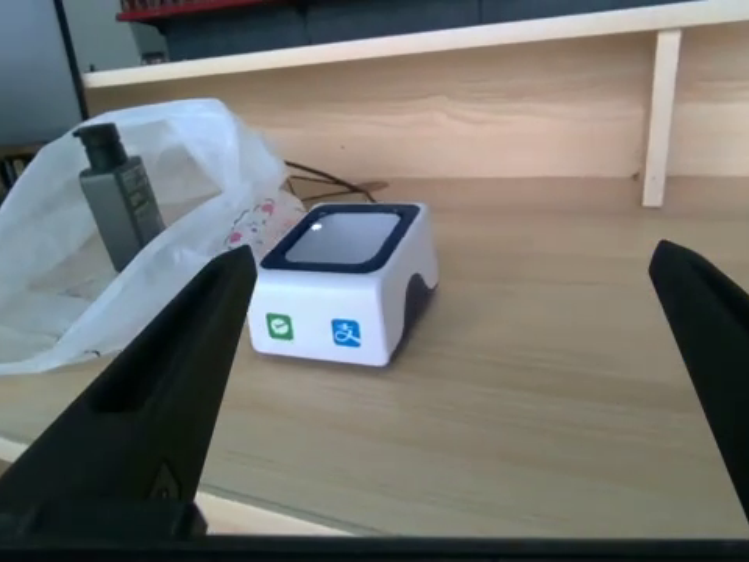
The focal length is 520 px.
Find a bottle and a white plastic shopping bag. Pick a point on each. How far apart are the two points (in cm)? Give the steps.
Bottle: pixel (114, 180), depth ≈ 47.2 cm
White plastic shopping bag: pixel (31, 306), depth ≈ 43.2 cm
Difference across the image ≈ 12.4 cm
Depth difference = 47.2 − 43.2 = 4.0 cm
Distance = √(difference across the image² + depth difference²) = √(12.4² + 4.0²) = 13.0 cm
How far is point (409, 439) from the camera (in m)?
0.268
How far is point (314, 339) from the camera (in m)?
0.320
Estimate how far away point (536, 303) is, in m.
0.369
